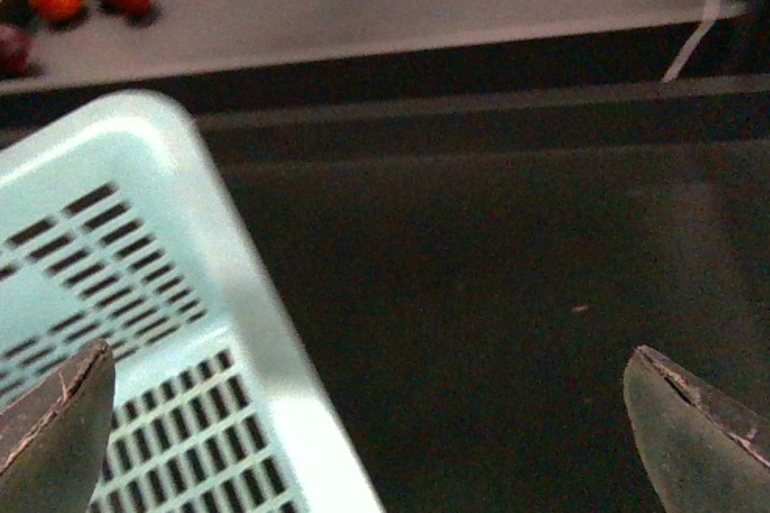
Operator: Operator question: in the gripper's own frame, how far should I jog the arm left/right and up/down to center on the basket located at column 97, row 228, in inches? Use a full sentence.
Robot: The sideways and vertical offset from the gripper's axis to the basket located at column 97, row 228 is 4 inches to the left and 3 inches down.
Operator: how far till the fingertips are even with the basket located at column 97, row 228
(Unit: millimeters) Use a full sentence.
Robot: The forward offset of the basket located at column 97, row 228 from the gripper's fingertips along the gripper's axis is 178 millimeters.
